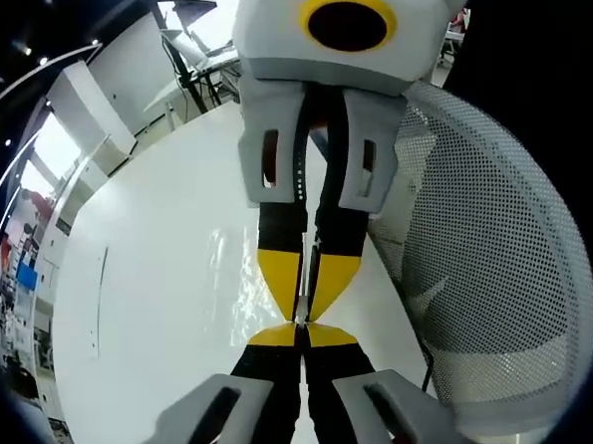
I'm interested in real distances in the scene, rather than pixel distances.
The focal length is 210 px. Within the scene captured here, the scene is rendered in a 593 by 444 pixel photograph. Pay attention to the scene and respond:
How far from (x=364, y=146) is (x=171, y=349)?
0.34 meters

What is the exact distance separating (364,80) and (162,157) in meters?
0.68

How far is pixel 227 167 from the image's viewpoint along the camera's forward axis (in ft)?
1.33

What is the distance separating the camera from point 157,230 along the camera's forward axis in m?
0.36

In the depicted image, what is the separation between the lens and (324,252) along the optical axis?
11.1 cm

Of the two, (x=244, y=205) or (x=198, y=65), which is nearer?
(x=244, y=205)

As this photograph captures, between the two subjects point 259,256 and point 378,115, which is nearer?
point 378,115

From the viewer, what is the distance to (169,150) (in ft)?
1.85

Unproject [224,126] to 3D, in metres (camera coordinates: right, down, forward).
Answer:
(-0.202, -0.268, 0.527)

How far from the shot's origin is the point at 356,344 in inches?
3.25

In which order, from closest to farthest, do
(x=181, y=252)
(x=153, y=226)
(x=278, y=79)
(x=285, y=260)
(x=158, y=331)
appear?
(x=278, y=79), (x=285, y=260), (x=158, y=331), (x=181, y=252), (x=153, y=226)

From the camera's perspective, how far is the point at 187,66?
0.62m

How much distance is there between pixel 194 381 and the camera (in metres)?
0.19

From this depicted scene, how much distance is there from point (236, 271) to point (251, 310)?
60mm

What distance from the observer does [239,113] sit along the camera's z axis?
21.70 inches

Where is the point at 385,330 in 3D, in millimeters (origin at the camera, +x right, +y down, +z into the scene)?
(94, 114, 188)

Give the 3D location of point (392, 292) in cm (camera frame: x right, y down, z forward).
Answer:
(10.6, 7.8, 20.8)

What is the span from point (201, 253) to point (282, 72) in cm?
29.3

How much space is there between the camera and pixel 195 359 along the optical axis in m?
0.21

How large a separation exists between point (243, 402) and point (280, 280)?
3.01 inches

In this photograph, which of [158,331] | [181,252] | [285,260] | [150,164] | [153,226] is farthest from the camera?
[150,164]

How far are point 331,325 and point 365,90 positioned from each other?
0.705 ft

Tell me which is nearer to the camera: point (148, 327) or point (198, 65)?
point (148, 327)
